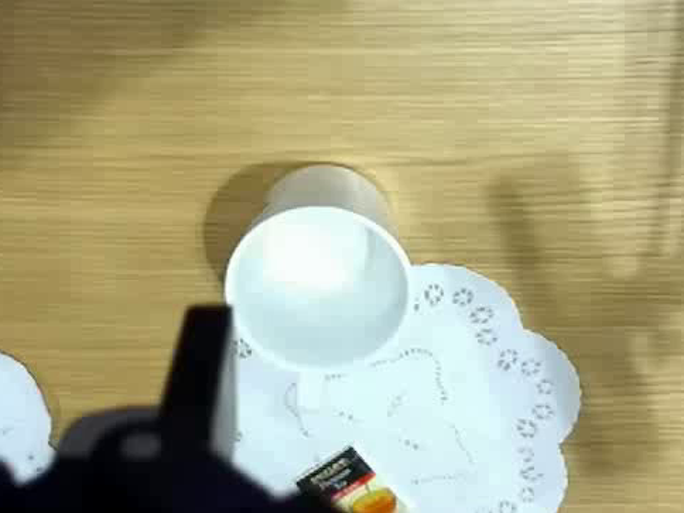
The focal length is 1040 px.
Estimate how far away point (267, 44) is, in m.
0.556
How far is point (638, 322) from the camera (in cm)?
63.5
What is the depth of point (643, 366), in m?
0.649
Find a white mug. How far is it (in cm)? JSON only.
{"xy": [317, 269], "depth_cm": 59.4}
